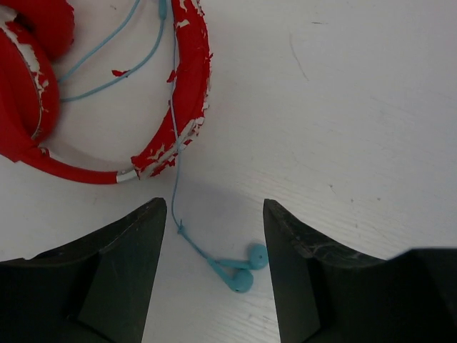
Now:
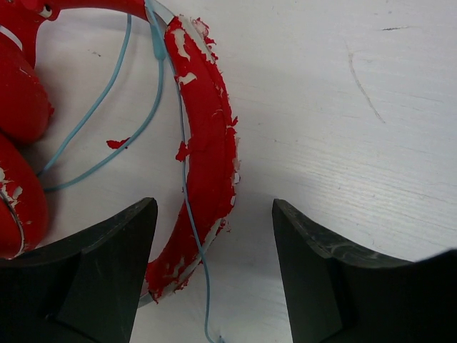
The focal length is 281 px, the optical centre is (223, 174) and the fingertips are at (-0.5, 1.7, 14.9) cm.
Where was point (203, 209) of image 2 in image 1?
[183, 112]
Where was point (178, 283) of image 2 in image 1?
[158, 163]
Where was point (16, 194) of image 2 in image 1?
[44, 84]
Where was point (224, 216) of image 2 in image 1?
[197, 118]
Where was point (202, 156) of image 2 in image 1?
[186, 76]
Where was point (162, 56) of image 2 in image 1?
[164, 14]
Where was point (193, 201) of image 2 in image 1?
[176, 106]
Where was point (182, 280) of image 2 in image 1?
[161, 161]
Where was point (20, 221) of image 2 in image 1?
[41, 107]
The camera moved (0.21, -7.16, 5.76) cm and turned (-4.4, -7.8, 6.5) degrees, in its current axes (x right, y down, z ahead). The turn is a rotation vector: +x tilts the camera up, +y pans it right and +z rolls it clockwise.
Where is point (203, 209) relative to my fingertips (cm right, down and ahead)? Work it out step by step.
Match in image 1: (183, 112)
Lens distortion: small
With the camera's turn undone = (183, 112) rotated by (4.4, 7.8, -6.5) degrees = (213, 93)
Parallax in y = 93 − 209 = -116 px
Pixels from centre = 93 − 174 = -81 px
Depth = (focal length × move down − pixels from centre × move ahead) ÷ parallax = (281 × (-7.16) − (-81) × 5.76) ÷ (-116) = (-2011.96 − (-466.56)) ÷ (-116) = -1545.4 ÷ (-116) = 13.3 cm
Right of the camera = (x − centre x) × depth ÷ focal length = (203 − 223) × 13.3 ÷ 281 = -0.9 cm
Down from the camera = (y − centre y) × depth ÷ focal length = (209 − 174) × 13.3 ÷ 281 = 1.7 cm
Offset = (right, down, depth) − fingertips = (-0.9, 1.7, 13.3) − (-0.5, 1.7, 14.9) = (-0.4, 0.0, -1.6) cm
Between the fingers? maybe
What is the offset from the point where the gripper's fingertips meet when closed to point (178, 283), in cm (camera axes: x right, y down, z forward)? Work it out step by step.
Match in image 1: (158, 163)
Lens distortion: small
With the camera's turn undone = (158, 163) rotated by (4.4, 7.8, -6.5) degrees = (195, 147)
Parallax in y = 147 − 283 = -136 px
Pixels from centre = 147 − 174 = -27 px
Depth = (focal length × move down − pixels from centre × move ahead) ÷ parallax = (281 × (-7.16) − (-27) × 5.76) ÷ (-136) = (-2011.96 − (-155.52)) ÷ (-136) = -1856.44 ÷ (-136) = 13.7 cm
Right of the camera = (x − centre x) × depth ÷ focal length = (178 − 223) × 13.7 ÷ 281 = -2.2 cm
Down from the camera = (y − centre y) × depth ÷ focal length = (283 − 174) × 13.7 ÷ 281 = 5.3 cm
Offset = (right, down, depth) − fingertips = (-2.2, 5.3, 13.7) − (-0.5, 1.7, 14.9) = (-1.7, 3.6, -1.2) cm
Between the fingers? maybe
